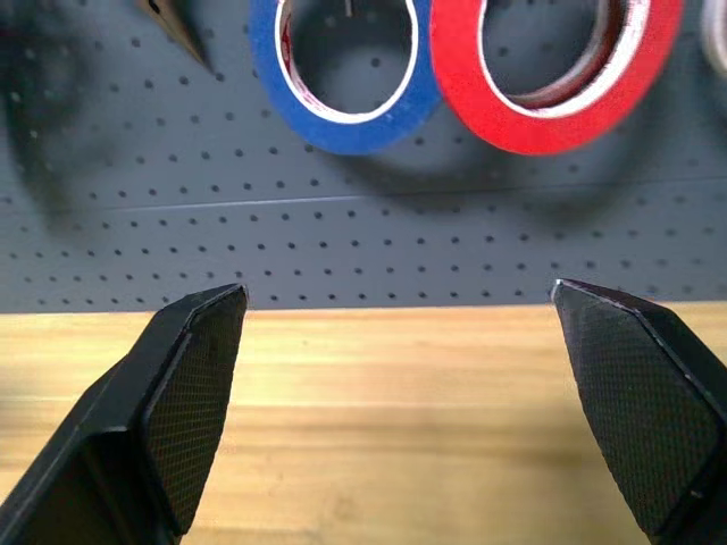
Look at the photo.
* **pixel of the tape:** (546, 80)
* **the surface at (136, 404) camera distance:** 6 cm
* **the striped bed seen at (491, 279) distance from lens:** Not in the image
